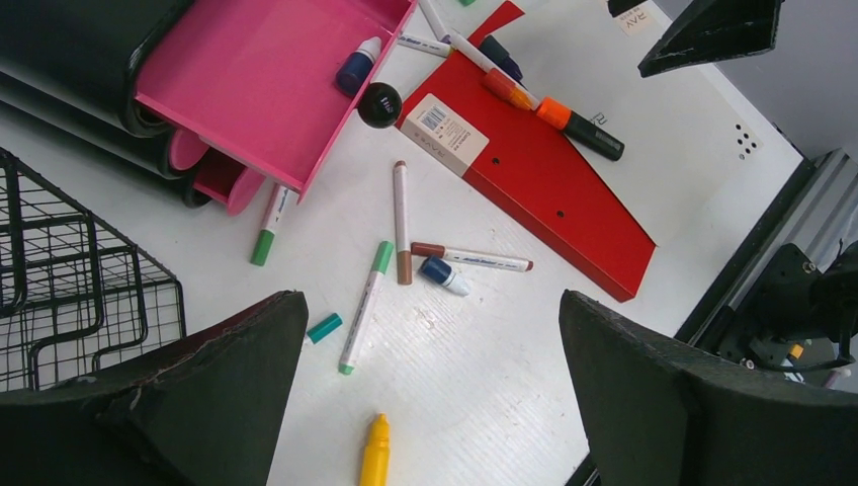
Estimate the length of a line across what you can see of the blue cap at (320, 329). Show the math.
True span ≈ 3.0 cm
Edges: (310, 338), (339, 316)
Span in pixels = √((339 − 310)² + (338 − 316)²) = 36 px
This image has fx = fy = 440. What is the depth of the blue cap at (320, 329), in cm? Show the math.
Depth = focal length × true span ÷ span in pixels = 440 × 3.0 ÷ 36 = 36.7 cm
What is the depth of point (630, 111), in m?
0.518
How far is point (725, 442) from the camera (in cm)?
6.3
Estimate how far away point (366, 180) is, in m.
0.430
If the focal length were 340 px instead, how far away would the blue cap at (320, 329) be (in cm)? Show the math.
Depth = focal length × true span ÷ span in pixels = 340 × 3.0 ÷ 36 = 28.3 cm
